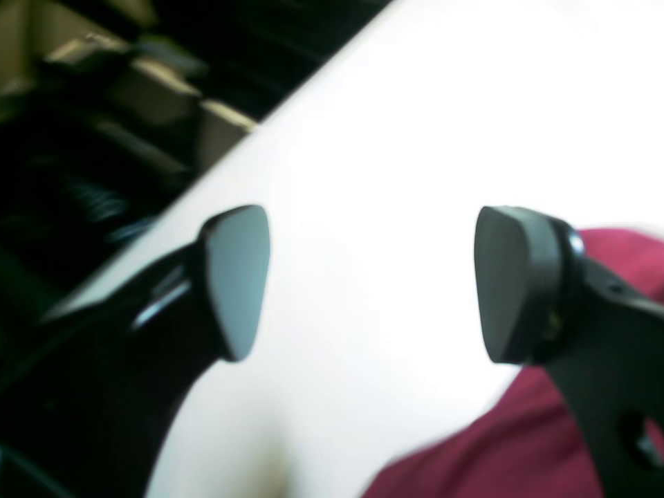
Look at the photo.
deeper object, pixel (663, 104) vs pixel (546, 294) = pixel (663, 104)
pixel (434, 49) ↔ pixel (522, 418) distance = 328 millimeters
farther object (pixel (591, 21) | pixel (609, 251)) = pixel (591, 21)
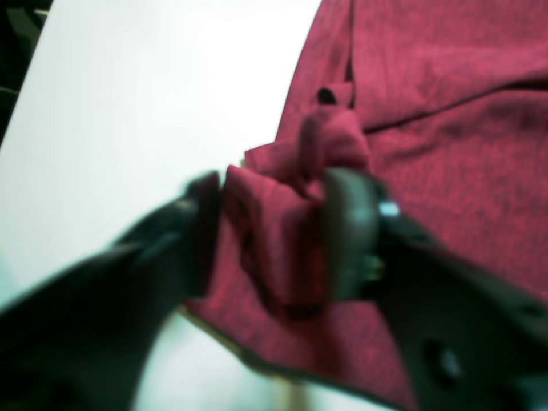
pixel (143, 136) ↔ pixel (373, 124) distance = 124 millimeters
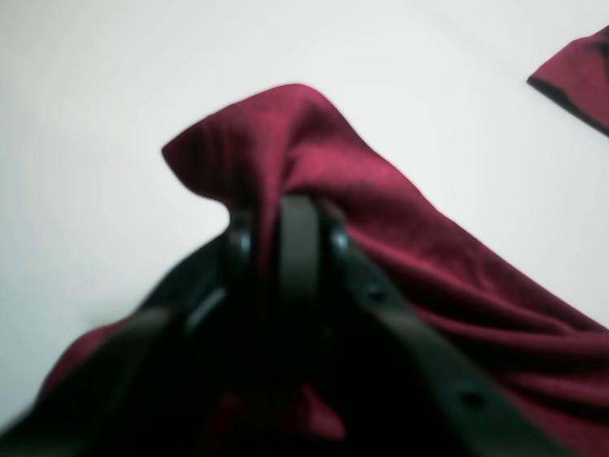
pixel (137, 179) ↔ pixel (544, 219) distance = 201 millimeters
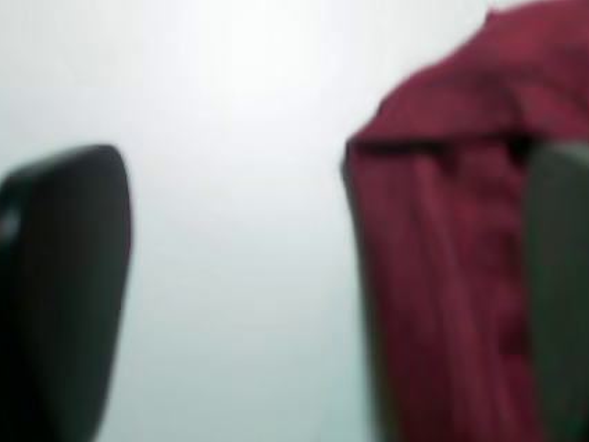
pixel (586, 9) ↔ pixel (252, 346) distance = 143 millimeters
